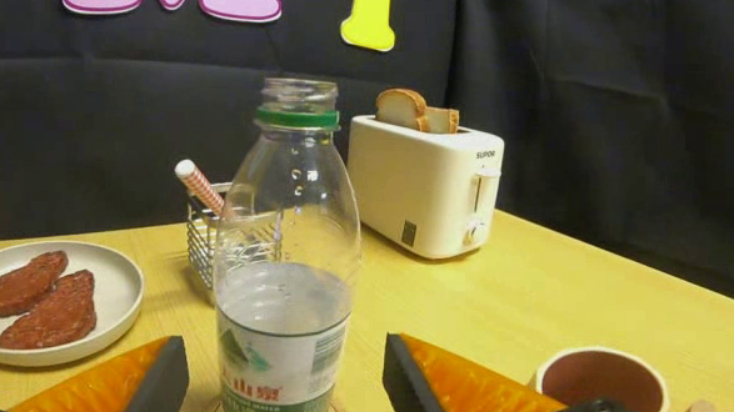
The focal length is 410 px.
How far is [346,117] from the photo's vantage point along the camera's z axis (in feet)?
2.541

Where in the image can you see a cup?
(602, 381)

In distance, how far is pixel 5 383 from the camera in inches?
6.81

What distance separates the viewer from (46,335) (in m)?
0.227

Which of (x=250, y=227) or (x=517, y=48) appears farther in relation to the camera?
(x=517, y=48)

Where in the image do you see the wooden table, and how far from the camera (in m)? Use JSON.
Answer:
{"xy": [548, 286], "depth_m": 0.459}

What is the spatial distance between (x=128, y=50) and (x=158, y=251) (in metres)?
0.307

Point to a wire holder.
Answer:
(206,230)

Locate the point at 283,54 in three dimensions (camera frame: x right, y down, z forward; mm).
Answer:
(-132, -288, 624)

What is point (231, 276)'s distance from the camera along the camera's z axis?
0.146m

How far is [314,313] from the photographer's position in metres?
0.150

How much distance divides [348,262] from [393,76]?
0.784 m

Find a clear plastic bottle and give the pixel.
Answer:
(285, 300)

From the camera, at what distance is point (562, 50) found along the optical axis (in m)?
0.925

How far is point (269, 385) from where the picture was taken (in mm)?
158

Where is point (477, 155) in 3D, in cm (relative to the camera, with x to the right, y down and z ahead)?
(12.8, -6.4, 45.7)

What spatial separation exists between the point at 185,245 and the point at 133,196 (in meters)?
0.127

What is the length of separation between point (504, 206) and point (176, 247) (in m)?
0.905

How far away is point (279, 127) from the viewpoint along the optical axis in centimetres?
14.0

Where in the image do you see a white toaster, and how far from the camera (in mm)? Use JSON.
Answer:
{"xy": [425, 184], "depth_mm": 469}

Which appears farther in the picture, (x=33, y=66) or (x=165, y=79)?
(x=165, y=79)

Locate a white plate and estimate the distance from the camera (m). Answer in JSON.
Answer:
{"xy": [41, 301], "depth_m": 0.267}

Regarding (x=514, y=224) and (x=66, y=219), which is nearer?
(x=66, y=219)
